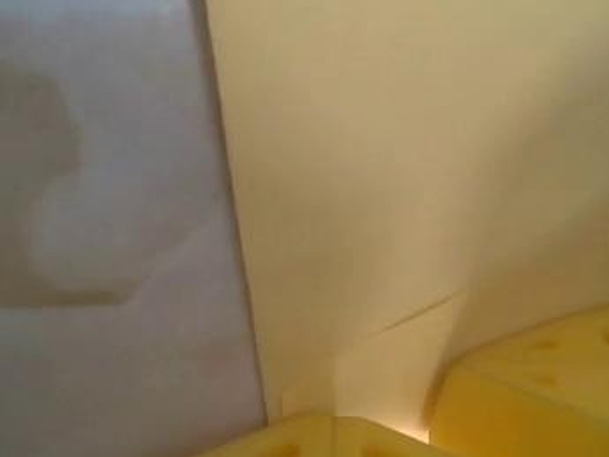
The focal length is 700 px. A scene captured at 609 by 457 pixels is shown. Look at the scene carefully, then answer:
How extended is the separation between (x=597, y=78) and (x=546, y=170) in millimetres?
15

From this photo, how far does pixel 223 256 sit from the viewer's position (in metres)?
0.077

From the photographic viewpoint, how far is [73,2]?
0.060 m

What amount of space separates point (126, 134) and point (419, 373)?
0.055 m

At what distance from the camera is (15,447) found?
7.3 centimetres

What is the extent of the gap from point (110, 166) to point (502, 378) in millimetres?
56

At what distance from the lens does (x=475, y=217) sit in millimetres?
94

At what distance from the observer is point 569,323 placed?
4.24 inches

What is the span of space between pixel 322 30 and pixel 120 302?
0.035m

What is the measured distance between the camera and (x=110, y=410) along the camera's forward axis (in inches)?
3.03

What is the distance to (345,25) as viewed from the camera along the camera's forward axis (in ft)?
0.242

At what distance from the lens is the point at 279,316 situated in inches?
3.30

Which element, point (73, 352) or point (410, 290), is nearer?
point (73, 352)

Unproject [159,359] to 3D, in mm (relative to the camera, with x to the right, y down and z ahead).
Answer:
(-16, 14, 78)

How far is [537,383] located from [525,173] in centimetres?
2.9

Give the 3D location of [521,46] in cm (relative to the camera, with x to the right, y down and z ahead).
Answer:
(2.8, -2.3, 8.7)

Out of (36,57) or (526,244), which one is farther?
(526,244)

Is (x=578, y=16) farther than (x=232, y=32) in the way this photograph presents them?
Yes

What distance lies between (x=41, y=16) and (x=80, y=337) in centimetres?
3.2

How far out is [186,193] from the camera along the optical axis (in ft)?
0.236

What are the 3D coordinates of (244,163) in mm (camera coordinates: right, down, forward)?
(-6, -7, 74)
